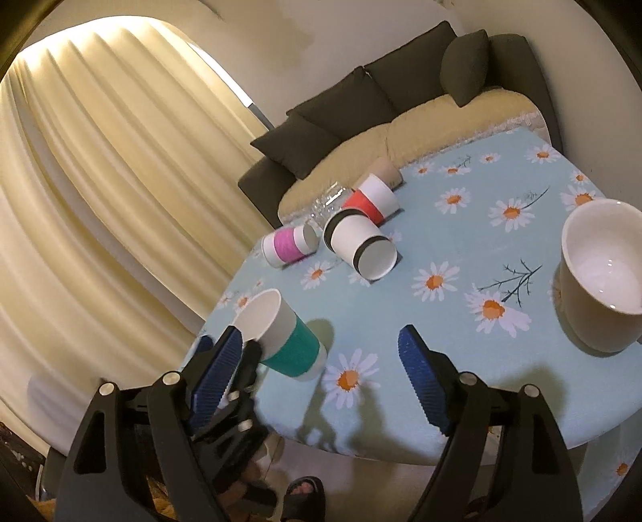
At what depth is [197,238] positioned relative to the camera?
1.040 meters

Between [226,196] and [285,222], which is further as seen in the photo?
[226,196]

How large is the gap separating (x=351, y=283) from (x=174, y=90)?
1555 mm

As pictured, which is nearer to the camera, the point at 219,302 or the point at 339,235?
the point at 339,235

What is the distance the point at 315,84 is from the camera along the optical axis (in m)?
1.174

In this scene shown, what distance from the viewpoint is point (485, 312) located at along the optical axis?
0.574 feet

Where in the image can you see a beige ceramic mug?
(602, 277)

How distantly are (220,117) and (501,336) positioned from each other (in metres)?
1.678

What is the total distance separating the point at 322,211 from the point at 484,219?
11.58 inches

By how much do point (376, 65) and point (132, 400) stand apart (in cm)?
140.2

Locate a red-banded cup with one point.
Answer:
(371, 199)

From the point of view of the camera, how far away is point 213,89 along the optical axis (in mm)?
1253

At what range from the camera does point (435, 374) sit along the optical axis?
0.076 metres

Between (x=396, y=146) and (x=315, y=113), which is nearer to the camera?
(x=396, y=146)

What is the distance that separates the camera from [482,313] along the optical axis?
17.6 cm

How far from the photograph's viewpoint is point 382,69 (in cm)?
89.8

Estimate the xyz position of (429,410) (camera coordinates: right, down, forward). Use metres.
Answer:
(0.041, 0.053, 0.073)

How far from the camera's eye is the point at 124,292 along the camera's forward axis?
0.716 m

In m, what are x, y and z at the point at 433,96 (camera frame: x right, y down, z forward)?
(0.543, -0.796, 0.861)
